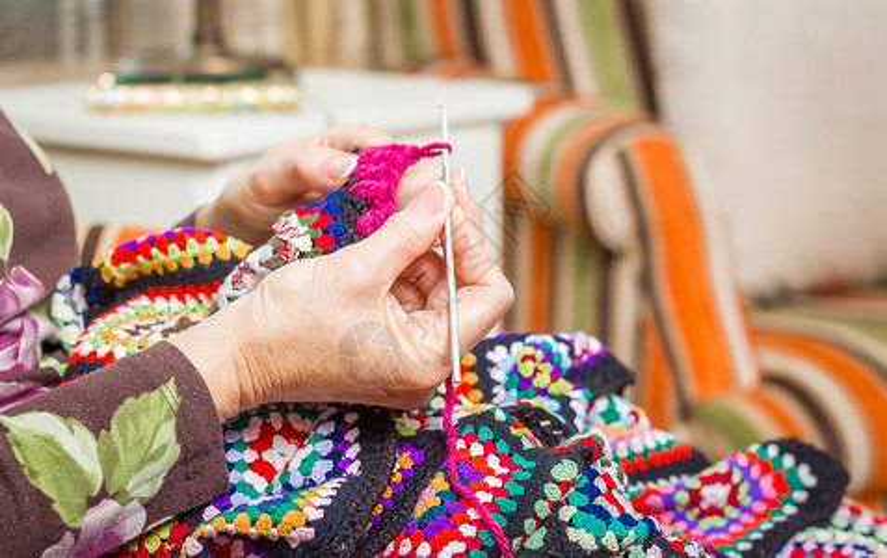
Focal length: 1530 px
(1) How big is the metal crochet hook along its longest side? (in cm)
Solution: Around 13.5 cm, longest side.
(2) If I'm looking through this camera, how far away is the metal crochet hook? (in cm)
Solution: The camera is 72.8 cm from the metal crochet hook.
